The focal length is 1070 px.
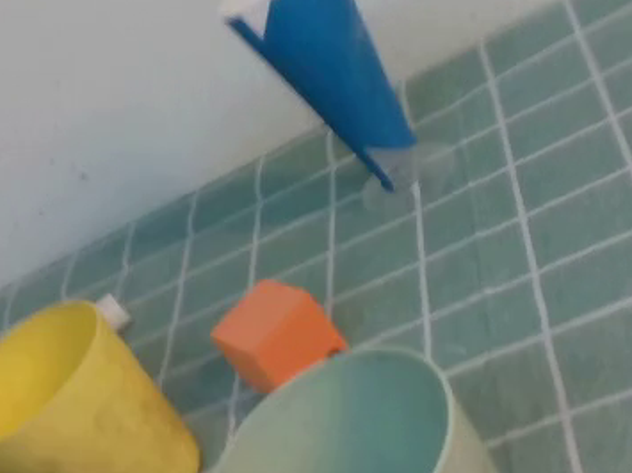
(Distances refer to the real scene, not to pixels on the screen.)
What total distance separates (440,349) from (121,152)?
0.841 feet

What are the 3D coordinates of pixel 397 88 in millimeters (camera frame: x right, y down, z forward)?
(39, -70, 512)

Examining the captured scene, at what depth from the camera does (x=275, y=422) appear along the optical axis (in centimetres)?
28.4

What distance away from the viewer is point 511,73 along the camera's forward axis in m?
0.467

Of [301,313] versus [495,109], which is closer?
[301,313]

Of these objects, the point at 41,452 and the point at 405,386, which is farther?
the point at 41,452

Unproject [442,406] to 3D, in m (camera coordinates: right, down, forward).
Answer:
(0.030, 0.041, 0.259)

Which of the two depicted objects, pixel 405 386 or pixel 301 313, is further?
pixel 301 313

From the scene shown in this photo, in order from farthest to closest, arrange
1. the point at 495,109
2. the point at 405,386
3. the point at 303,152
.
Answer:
the point at 303,152, the point at 495,109, the point at 405,386

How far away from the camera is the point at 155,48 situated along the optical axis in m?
0.527

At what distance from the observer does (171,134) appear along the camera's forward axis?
1.810ft

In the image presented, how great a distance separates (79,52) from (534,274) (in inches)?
10.72

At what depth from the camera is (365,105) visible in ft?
1.427

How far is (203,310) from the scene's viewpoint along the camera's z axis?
467mm

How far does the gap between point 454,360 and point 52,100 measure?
11.19 inches

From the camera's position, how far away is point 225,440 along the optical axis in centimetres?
40.1

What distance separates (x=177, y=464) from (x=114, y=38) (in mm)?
226

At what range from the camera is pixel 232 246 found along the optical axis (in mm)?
492

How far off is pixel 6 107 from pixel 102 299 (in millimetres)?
118

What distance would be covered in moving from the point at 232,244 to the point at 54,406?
0.424 feet

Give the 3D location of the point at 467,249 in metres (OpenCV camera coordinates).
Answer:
(0.056, 0.005, 0.398)

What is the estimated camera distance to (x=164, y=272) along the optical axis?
50.9 cm

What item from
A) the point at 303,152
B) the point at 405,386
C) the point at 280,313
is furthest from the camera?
the point at 303,152
